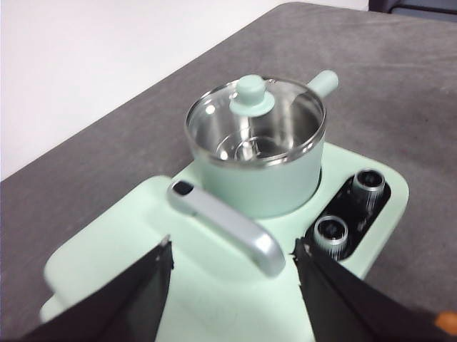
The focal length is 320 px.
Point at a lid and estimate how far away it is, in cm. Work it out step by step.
Pixel: (280, 119)
Edge pixels: (186, 121), (323, 121)
Span in the image = 323 - 186 = 137 px
Actual span ~ 15.1 cm
Depth = focal length * actual span / span in the image = 320 * 15.1 / 137 = 35.3 cm
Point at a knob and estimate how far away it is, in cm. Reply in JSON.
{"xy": [330, 228], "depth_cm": 33.1}
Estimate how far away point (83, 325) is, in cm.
7.1
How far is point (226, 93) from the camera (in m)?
0.39
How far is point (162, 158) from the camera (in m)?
0.56
